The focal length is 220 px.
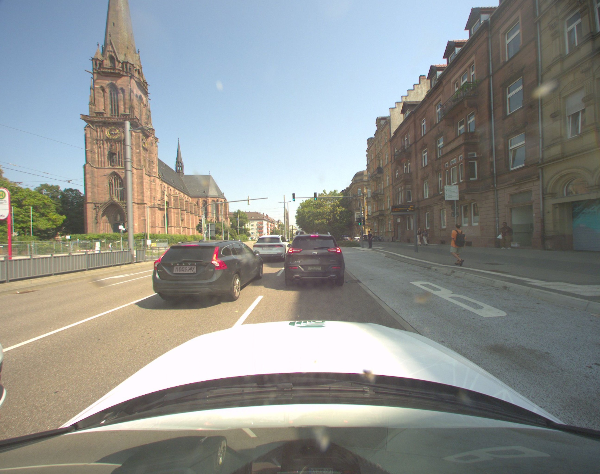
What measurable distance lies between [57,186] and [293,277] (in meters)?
90.8

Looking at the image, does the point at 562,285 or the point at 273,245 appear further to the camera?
the point at 273,245

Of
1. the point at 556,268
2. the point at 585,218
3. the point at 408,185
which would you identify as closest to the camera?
the point at 556,268

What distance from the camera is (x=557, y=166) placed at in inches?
470

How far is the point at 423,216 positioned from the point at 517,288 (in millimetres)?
22961

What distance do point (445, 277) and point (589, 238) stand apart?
35.9 feet

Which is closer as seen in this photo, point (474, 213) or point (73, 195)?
point (474, 213)

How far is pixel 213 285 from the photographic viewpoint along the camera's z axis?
16.1 ft

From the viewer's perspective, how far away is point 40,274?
9.09 m

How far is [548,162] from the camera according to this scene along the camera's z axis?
12194 millimetres

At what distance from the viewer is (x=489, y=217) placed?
1625 centimetres

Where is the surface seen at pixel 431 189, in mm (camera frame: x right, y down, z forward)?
(13702, -4928, 24220)

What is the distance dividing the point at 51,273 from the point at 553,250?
957 inches

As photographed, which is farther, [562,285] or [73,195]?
[73,195]

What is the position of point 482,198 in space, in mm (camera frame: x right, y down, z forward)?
(13298, -2765, 16797)

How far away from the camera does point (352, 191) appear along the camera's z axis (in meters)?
65.8

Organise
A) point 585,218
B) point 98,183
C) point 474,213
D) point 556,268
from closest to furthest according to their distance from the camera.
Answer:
point 556,268 → point 585,218 → point 474,213 → point 98,183

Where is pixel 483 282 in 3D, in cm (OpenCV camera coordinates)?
(487, 124, 608)

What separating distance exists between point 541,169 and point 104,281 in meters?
22.7

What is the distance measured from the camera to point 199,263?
4.93 metres

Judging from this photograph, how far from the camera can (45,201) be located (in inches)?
1731

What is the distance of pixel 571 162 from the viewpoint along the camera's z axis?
11.3m

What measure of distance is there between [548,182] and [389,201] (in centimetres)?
2504
